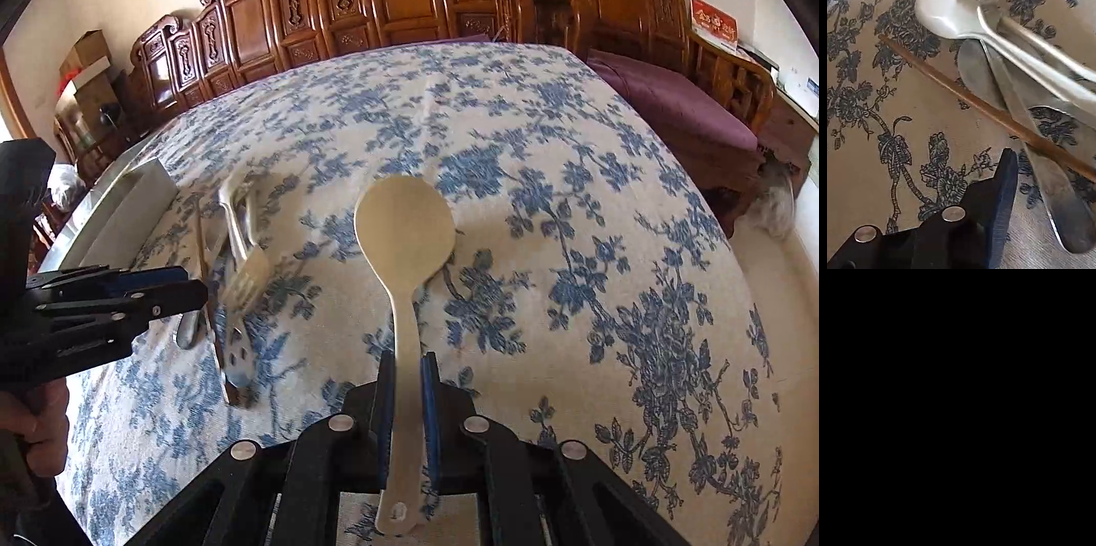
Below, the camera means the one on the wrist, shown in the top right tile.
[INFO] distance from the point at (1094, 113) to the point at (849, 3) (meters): 0.192
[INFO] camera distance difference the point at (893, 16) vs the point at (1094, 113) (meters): 0.054
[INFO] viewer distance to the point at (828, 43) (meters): 0.193
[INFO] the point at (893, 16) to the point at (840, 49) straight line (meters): 0.044
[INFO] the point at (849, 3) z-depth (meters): 0.206
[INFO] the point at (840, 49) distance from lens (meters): 0.189
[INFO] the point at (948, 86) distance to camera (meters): 0.162
